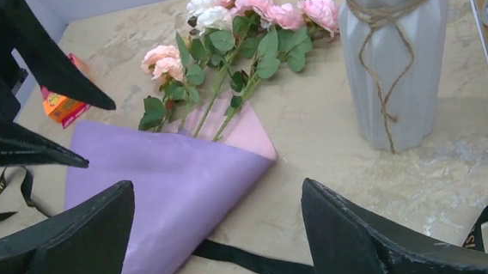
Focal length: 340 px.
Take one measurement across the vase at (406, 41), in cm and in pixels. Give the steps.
Real span ~ 7.8 cm
Edge pixels: (341, 38), (443, 44)
Span in the image = sqrt((443 - 341)**2 + (44 - 38)**2) = 102 px
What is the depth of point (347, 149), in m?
0.427
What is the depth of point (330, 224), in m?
0.110
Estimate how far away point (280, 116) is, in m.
0.492
